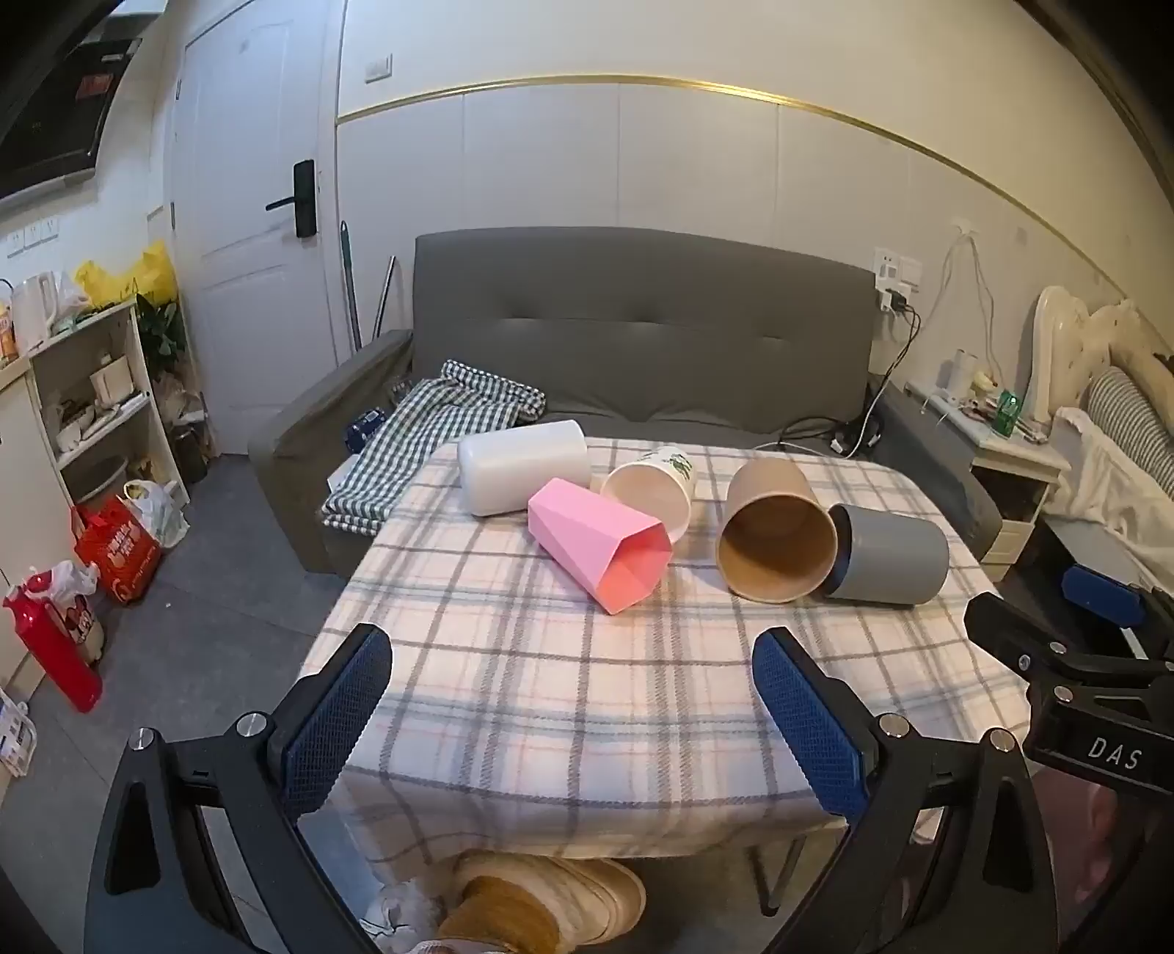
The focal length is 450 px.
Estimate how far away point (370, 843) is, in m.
0.201
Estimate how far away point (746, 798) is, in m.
0.180
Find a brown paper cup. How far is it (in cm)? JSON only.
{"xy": [776, 541], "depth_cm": 34.2}
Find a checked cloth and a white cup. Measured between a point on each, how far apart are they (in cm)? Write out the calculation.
Checked cloth: pixel (462, 402), depth ≈ 95.4 cm
White cup: pixel (658, 481), depth ≈ 32.1 cm
Difference in the image plane ≈ 36.0 cm
Depth difference = 95.4 − 32.1 = 63.3 cm
Distance = √(difference in the image plane² + depth difference²) = √(36.0² + 63.3²) = 72.8 cm
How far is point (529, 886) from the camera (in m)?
0.271
